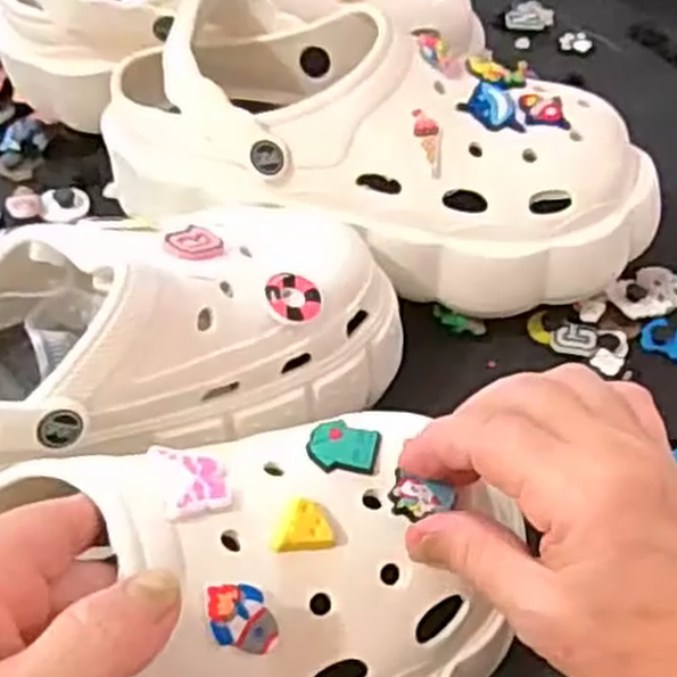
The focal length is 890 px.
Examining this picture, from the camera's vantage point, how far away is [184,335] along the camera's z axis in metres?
0.339

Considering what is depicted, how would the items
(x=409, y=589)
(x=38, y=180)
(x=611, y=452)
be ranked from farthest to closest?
(x=38, y=180) → (x=409, y=589) → (x=611, y=452)

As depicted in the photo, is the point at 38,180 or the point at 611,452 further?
the point at 38,180

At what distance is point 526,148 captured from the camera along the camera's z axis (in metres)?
0.436

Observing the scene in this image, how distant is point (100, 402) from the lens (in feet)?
1.077

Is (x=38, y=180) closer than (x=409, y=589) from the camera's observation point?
No

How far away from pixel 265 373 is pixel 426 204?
4.89 inches

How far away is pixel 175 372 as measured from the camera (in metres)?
0.343

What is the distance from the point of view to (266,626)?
0.893 feet

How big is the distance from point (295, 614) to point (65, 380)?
4.52 inches

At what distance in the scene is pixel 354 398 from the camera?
0.403 m

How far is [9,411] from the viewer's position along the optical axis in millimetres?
310

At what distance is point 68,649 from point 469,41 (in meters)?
0.441

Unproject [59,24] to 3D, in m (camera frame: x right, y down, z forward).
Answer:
(-0.139, -0.155, 0.491)

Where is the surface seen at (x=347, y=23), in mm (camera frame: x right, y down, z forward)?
(7, -154, 471)

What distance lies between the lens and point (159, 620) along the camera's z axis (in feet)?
0.747

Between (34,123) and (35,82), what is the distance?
3.3 cm

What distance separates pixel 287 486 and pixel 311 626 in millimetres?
48

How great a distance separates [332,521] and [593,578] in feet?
0.305

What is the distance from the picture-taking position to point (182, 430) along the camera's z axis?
0.357 metres

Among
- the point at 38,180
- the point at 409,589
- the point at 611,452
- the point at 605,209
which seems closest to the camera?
the point at 611,452

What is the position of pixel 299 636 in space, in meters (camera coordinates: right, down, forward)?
(-0.012, 0.097, 0.278)
